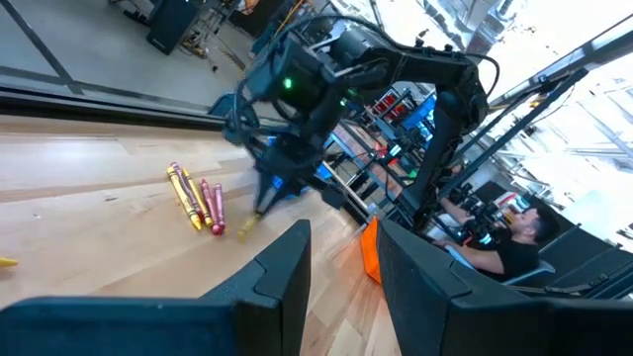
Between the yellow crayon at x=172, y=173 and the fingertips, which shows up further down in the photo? the fingertips
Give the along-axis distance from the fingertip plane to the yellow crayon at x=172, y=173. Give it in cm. 26 cm
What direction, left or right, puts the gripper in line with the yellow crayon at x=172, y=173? left
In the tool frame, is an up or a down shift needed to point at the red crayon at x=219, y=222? down
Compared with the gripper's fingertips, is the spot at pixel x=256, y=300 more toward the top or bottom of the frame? bottom
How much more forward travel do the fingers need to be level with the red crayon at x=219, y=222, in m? 0.24 m
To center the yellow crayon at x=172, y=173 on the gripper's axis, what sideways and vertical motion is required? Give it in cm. 18 cm to the left / 7 cm down
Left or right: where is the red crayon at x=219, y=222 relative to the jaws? left
